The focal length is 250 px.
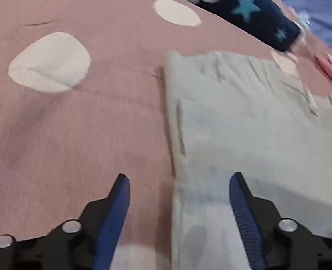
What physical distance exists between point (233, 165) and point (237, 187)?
0.291ft

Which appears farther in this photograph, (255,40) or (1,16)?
(255,40)

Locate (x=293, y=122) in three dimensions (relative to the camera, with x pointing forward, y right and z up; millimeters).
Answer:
(278, 158, 14)

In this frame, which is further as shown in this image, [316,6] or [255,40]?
[316,6]

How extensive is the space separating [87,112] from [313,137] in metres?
0.274

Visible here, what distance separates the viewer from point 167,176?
165 mm

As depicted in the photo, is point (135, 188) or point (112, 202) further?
point (135, 188)

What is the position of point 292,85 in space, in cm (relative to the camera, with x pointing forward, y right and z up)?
(32.5, 18.5, 7.0)

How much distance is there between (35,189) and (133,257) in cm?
6.8

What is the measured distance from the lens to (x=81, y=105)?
168mm

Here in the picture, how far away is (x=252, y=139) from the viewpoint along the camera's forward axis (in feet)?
0.734

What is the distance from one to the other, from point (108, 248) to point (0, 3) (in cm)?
26.6

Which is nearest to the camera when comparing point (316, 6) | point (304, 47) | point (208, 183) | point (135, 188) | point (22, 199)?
point (22, 199)

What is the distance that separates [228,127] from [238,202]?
12.0cm

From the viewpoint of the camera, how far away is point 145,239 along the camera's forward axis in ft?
0.447

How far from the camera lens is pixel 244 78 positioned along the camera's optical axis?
0.271m

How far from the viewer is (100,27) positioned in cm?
22.3

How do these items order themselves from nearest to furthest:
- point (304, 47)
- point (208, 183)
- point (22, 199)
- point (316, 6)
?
point (22, 199) < point (208, 183) < point (304, 47) < point (316, 6)

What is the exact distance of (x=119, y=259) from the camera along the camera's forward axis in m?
0.124

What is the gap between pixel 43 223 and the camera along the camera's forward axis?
119mm

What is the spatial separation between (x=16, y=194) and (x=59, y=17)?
17.9 cm

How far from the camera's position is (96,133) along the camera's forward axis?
0.161 m

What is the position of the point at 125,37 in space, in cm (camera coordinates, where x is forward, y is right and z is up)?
(22.8, -4.1, 9.5)
